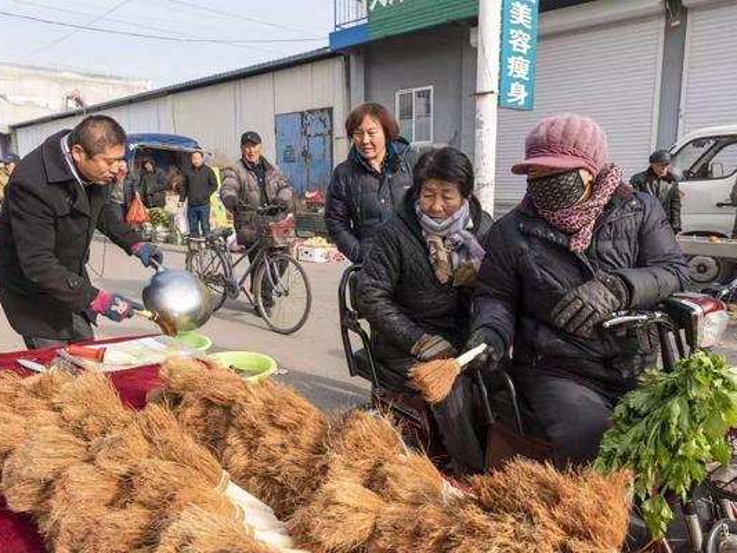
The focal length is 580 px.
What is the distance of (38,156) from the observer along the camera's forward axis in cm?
240

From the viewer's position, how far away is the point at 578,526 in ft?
2.39

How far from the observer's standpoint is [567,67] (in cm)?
1001

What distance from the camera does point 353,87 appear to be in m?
13.0

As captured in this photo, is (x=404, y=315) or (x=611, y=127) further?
(x=611, y=127)

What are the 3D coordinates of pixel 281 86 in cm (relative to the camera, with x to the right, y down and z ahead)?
(-222, -485, 1484)

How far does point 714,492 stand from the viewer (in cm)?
156

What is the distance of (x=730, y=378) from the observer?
1245 mm

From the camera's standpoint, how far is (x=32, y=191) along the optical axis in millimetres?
2334

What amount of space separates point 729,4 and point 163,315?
9.15 metres

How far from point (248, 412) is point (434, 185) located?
4.44ft

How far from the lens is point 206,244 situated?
6.56m

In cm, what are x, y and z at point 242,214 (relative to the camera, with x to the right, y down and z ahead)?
(-126, -61, 579)

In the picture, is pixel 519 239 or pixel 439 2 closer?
pixel 519 239

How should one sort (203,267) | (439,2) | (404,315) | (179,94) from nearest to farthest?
(404,315) < (203,267) < (439,2) < (179,94)

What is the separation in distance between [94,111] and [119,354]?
24.9m

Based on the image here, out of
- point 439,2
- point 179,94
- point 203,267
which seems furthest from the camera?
point 179,94

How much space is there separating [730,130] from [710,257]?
1.67 m

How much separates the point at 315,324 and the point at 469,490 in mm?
5058

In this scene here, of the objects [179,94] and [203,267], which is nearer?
[203,267]

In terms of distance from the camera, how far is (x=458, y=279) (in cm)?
228

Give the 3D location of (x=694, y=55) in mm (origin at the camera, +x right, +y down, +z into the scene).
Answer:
(4717, -3191, 8574)

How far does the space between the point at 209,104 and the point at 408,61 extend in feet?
25.8
